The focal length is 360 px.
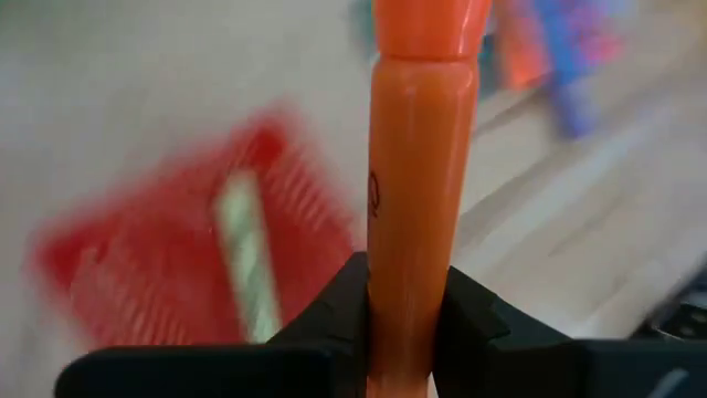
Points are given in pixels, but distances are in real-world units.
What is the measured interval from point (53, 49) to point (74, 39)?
0.01 m

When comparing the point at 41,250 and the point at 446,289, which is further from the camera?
the point at 41,250

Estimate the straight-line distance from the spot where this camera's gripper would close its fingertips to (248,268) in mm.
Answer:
135

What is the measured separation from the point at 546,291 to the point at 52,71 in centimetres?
36.8

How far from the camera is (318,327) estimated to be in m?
0.06

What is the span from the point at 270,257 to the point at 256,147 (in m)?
0.07

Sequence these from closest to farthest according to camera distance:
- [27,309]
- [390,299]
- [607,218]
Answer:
[390,299]
[27,309]
[607,218]

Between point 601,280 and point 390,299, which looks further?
point 601,280

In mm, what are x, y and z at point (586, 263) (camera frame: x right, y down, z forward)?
(204, 54, 314)

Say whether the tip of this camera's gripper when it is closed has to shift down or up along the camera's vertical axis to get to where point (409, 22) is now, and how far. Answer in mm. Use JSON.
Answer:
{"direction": "up", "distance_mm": 45}

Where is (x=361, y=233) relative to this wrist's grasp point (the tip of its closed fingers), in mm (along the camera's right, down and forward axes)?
(-6, 2, 134)

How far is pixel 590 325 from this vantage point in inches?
12.54

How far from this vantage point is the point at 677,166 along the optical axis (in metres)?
0.35

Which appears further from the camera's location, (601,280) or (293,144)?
(601,280)

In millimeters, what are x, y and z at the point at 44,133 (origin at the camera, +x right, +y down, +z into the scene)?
(-161, -36, 183)

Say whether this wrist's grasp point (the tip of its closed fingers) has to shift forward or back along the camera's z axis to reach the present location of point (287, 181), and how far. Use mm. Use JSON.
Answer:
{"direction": "forward", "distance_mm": 116}

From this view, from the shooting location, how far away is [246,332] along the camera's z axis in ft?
0.72

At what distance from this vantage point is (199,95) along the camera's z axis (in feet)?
0.68

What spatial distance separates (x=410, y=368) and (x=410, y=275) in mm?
23

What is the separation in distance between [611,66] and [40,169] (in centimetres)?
42.7

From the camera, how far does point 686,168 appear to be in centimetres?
35.6

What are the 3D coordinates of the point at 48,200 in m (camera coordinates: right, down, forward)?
(-0.161, -0.001, 0.184)

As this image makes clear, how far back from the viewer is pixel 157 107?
0.20m

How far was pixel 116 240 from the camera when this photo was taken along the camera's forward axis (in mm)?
195

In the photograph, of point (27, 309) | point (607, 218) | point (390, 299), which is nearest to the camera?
point (390, 299)

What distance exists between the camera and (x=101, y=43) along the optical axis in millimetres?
190
